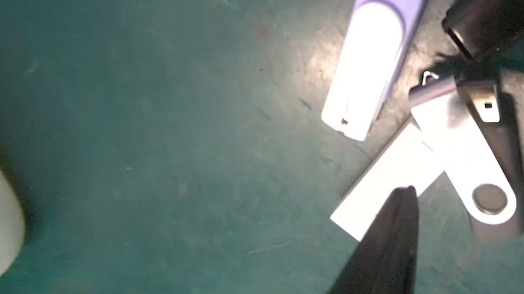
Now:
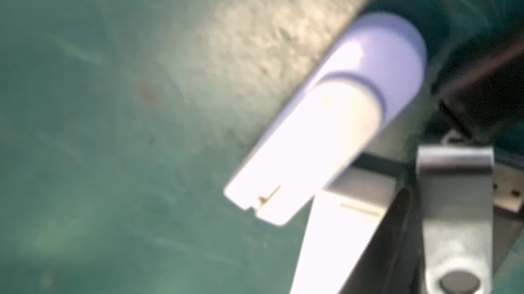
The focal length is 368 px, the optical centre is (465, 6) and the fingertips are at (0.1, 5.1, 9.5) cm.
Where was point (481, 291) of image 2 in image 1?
[509, 205]
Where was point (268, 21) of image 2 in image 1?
out of view
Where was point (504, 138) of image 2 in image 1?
[507, 66]
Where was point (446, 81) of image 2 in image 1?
[453, 13]
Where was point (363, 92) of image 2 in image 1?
[388, 10]
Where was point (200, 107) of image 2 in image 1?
[293, 41]
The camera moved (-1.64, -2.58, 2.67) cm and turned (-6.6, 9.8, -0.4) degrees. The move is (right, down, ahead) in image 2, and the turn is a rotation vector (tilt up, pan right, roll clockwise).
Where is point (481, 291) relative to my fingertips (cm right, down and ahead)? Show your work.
Match in image 1: (509, 205)
Lens distortion: small
Without the rotation = (509, 205) rotated by (6.6, -9.8, 0.4) degrees = (444, 152)
Shift in y = 152 − 291 = -139 px
Pixels from centre = 152 − 6 = 146 px
Depth = (focal length × move down − pixels from centre × move ahead) ÷ shift = (368 × (-2.58) − 146 × 2.67) ÷ (-139) = (-949.44 − 389.82) ÷ (-139) = -1339.26 ÷ (-139) = 9.6 cm
Right of the camera ≈ 0.4 cm
Down from the camera ≈ 7.0 cm
Offset = (right, down, depth) − fingertips = (0.4, 7.0, 9.6) − (0.1, 5.1, 9.5) = (0.3, 1.9, 0.1) cm
Between the fingers? maybe
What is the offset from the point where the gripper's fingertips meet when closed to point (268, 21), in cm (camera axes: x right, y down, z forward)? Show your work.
Match in image 1: out of view, so can't triangulate
Depth ≈ 7.9 cm
Right of the camera = (x − centre x) × depth ÷ focal length = (268 − 465) × 7.9 ÷ 368 = -4.2 cm
Down from the camera = (y − centre y) × depth ÷ focal length = (21 − 6) × 7.9 ÷ 368 = 0.3 cm
Offset = (right, down, depth) − fingertips = (-4.2, 0.3, 7.9) − (0.1, 5.1, 9.5) = (-4.3, -4.8, -1.6) cm
Between the fingers? no
